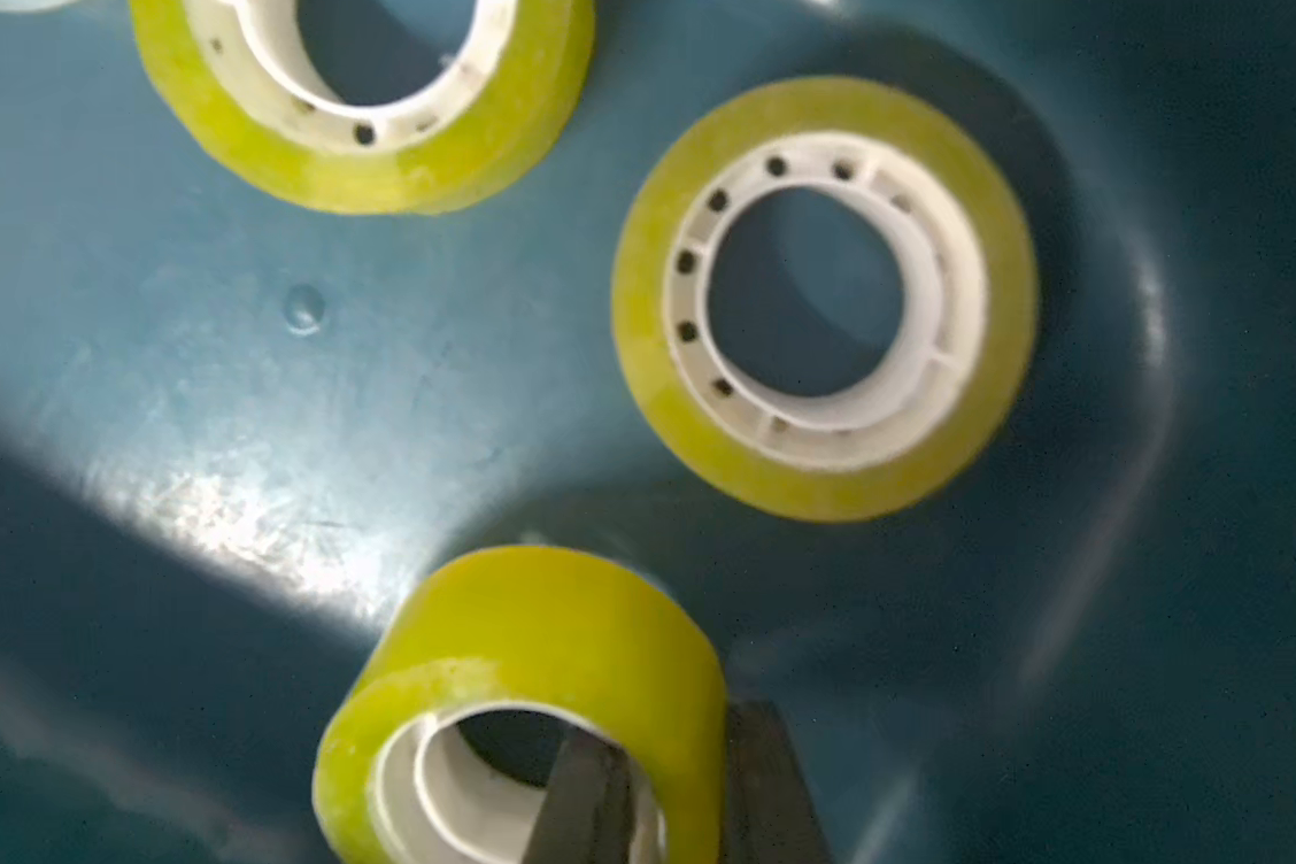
distance camera the corner yellow roll seen at (1004, 341)
Answer: 0.089 m
distance camera the held tape roll seen at (539, 640)
Answer: 0.085 m
0.022 m of clearance, enough for the corner yellow roll seen at (1004, 341)?
Answer: no
Judging from the image, how far is the corner yellow roll seen at (1004, 341) from the held tape roll seen at (539, 640)?
Answer: 0.061 m
